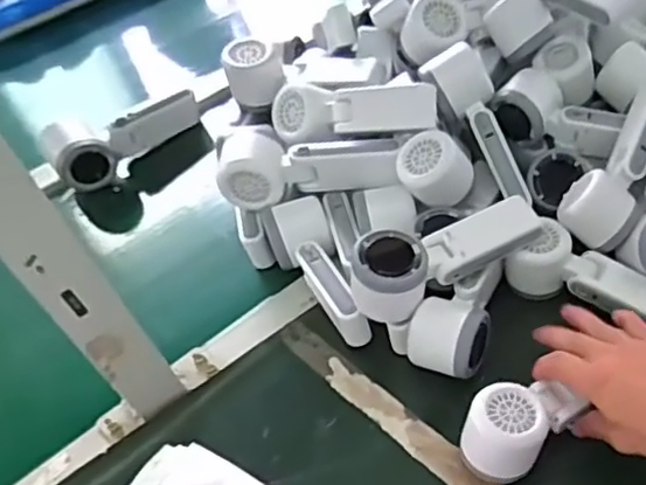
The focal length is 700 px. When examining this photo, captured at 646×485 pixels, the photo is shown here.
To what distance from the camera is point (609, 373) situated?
445 millimetres

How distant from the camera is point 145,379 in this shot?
56.4 cm

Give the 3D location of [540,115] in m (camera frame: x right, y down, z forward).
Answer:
(0.203, -0.118, 0.650)

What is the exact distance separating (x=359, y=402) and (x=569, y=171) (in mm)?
283

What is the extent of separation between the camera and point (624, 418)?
16.72 inches

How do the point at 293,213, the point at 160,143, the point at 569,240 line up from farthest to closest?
the point at 160,143
the point at 293,213
the point at 569,240

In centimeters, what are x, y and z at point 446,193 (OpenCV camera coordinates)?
(11.3, -4.3, 63.7)

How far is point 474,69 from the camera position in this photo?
0.65 metres

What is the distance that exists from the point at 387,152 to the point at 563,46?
212 mm

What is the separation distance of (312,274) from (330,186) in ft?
0.33

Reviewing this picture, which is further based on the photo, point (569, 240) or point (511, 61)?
point (511, 61)

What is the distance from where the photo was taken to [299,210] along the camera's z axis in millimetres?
677

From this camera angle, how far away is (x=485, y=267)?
1.921 feet

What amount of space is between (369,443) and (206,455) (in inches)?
4.75

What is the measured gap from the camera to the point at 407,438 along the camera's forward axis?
1.760 ft

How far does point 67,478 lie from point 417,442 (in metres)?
0.27

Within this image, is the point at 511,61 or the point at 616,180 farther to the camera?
the point at 511,61

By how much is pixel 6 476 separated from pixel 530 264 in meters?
0.46

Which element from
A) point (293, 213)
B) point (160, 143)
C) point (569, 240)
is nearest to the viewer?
point (569, 240)

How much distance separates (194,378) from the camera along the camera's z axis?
0.62 meters

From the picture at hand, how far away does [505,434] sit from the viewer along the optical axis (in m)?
0.45

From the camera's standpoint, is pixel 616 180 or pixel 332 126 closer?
pixel 616 180

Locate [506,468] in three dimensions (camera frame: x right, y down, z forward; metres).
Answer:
(0.127, 0.158, 0.463)
